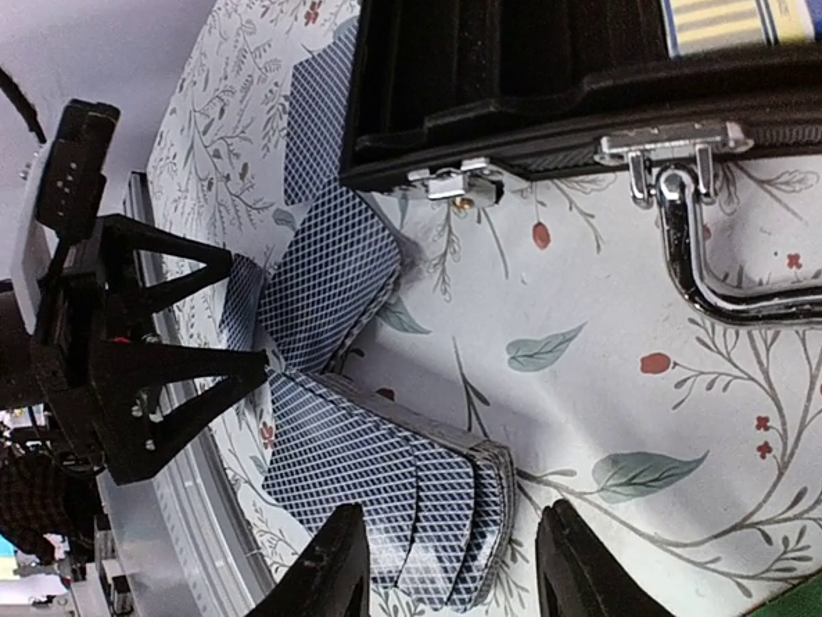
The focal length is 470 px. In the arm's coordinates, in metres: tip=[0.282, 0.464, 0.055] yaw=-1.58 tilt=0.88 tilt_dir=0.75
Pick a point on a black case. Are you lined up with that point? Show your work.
Black case: at (509, 58)
Going straight down, the gripper lands at: (549, 477)
Offset right in the image ≈ 0.008 m (measured in the arm's xy plane; from this camera angle, the point appears left of the landing spot)
Offset up in the image ≈ 0.117 m
Image right, in the arm's axes = (cos(yaw), sin(yaw)) = (cos(-1.58), sin(-1.58)) = (-0.009, -1.000)
Image up, in the arm's axes = (-sin(yaw), cos(yaw)) = (1.000, -0.009)
Move = offset right * image right + offset up * image up = 0.008 * (-0.009, -1.000) + 0.117 * (1.000, -0.009) = (0.117, -0.009) m
Goal = tip + move = (0.282, 0.464) + (0.117, -0.009) = (0.399, 0.455) m
Distance to move = sqrt(0.117^2 + (-0.009)^2) = 0.117 m
Lined up (within 0.02 m)? 0.117 >= 0.02, so no
